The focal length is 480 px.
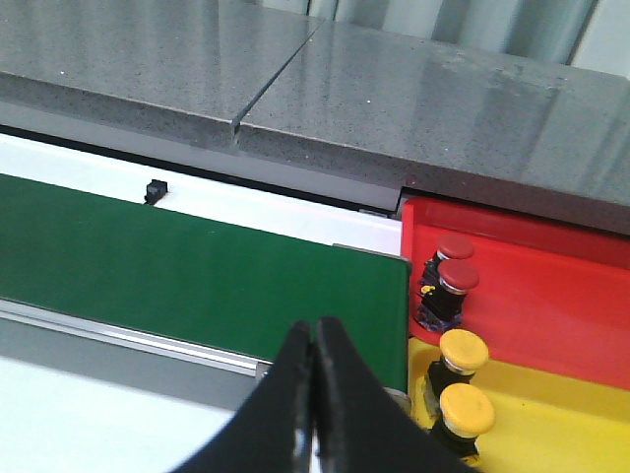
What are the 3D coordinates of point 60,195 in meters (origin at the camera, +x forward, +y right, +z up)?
(0.478, -0.246, 0.029)

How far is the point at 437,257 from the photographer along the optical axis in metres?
0.49

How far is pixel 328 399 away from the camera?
0.08m

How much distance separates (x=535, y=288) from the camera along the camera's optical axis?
56.0 centimetres

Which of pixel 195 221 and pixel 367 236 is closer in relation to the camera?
pixel 195 221

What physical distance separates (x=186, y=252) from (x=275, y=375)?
0.36 metres

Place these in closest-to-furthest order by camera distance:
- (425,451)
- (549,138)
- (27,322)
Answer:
(425,451) → (27,322) → (549,138)

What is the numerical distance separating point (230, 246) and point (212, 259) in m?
0.02

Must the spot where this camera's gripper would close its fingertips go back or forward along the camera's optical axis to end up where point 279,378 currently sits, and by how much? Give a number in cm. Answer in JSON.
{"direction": "back", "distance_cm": 3.1}

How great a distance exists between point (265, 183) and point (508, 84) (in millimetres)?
515

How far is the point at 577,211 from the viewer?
577 mm

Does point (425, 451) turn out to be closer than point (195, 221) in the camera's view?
Yes

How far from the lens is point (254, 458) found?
0.207 ft

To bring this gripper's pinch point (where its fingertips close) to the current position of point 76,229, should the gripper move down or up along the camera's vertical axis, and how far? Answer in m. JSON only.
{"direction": "up", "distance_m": 0.028}

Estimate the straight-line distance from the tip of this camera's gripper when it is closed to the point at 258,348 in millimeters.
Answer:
255

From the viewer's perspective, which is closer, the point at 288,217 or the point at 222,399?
the point at 222,399

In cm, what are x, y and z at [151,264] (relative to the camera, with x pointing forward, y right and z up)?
(41.6, -13.7, -3.4)

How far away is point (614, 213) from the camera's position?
1.865 feet

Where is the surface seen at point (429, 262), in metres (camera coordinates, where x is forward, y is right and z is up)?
(0.504, 0.122, -0.039)

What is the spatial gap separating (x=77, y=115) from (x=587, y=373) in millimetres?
653

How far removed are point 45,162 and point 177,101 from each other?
0.648 feet

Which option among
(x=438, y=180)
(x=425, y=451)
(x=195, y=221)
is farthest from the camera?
(x=438, y=180)

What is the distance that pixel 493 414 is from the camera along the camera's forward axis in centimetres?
33.0

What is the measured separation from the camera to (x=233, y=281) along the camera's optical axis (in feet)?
1.36

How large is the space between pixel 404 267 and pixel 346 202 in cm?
21.4

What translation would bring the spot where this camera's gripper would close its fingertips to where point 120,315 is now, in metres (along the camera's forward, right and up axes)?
(0.250, -0.147, -0.036)

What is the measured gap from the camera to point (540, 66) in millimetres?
1010
